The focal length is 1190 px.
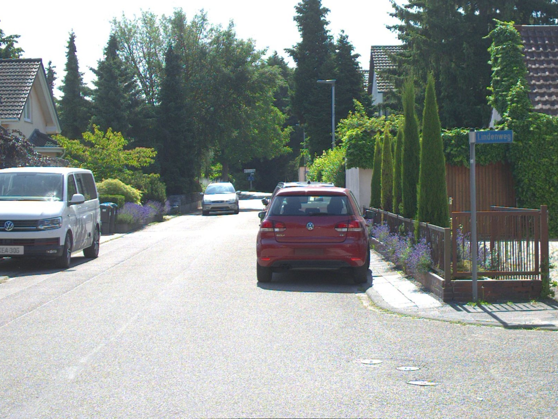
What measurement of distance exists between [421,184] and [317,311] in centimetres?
588

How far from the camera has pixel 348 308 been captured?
49.7 feet

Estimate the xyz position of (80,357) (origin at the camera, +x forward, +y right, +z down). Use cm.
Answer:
(1091, -181, 134)

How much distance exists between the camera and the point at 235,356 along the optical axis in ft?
35.5

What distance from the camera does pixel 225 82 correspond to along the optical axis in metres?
66.2

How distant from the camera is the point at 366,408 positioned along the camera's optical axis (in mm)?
8329

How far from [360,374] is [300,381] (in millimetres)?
775

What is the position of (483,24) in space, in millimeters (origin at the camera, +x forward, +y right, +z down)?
(55871, 9575, -8593)

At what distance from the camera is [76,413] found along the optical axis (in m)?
8.30

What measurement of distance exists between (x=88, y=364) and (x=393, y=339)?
3225 mm

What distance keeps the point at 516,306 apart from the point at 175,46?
51133 millimetres

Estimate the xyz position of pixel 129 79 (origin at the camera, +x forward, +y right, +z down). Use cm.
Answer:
(6064, -758, -655)

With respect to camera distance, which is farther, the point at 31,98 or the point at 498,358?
the point at 31,98

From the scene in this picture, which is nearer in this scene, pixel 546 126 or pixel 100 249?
pixel 100 249

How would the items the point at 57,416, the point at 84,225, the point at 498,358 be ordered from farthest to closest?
the point at 84,225 → the point at 498,358 → the point at 57,416

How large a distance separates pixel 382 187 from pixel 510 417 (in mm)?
21037

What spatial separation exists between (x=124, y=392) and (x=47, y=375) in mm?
1232

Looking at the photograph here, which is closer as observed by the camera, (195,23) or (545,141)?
(545,141)

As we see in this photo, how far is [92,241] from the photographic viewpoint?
24186 mm

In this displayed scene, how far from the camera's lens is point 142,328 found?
42.4ft

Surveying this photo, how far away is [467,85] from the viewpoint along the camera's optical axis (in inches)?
2132

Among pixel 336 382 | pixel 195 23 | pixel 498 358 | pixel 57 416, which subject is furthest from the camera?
pixel 195 23

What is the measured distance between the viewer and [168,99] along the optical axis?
64.2 meters
